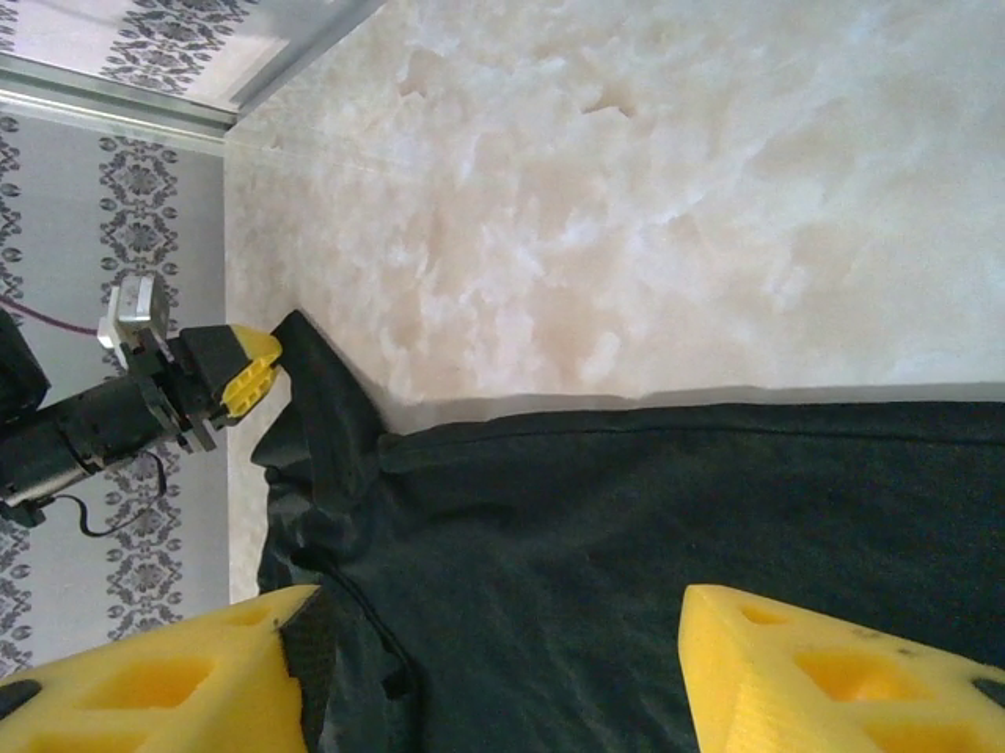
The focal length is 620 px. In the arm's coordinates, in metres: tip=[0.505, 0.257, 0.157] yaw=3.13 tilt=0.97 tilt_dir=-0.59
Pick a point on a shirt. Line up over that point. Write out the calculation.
Shirt: pixel (630, 518)
Spot straight below the gripper: (863, 505)
Offset right in the picture ≈ -0.086 m
Offset up in the picture ≈ -0.016 m
Picture right, in the arm's axes = (cos(yaw), sin(yaw)) = (cos(3.13), sin(3.13)) = (-1.000, 0.012)
Picture up, in the arm's axes = (-sin(yaw), cos(yaw)) = (-0.012, -1.000)
Move = offset right * picture right + offset up * picture up = -0.086 * (-1.000, 0.012) + (-0.016) * (-0.012, -1.000) = (0.086, 0.015) m
New position = tip + move = (0.505, 0.257) + (0.086, 0.015) = (0.591, 0.272) m
Length of the move = sqrt(0.086^2 + 0.015^2) = 0.087 m
Already lined up (within 0.02 m)? 0.087 >= 0.02, so no
